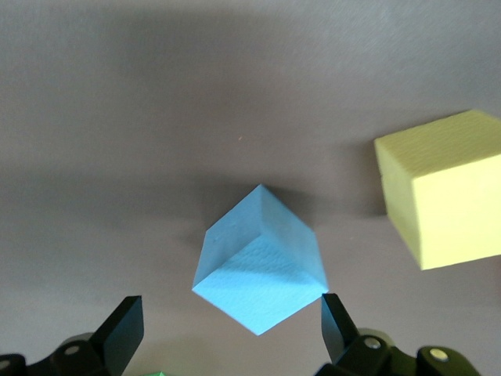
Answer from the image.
Suppose I rotate this shot 90° clockwise to make it portrait. Will the yellowish cube at <441, 189> sit higher or lower in the frame than the loose light blue block at <258, 262>?
Lower.
Once the image is turned upside down by a half-turn rotation, is the yellowish cube at <441, 189> on the left or right of the loose light blue block at <258, 262>?
Left.
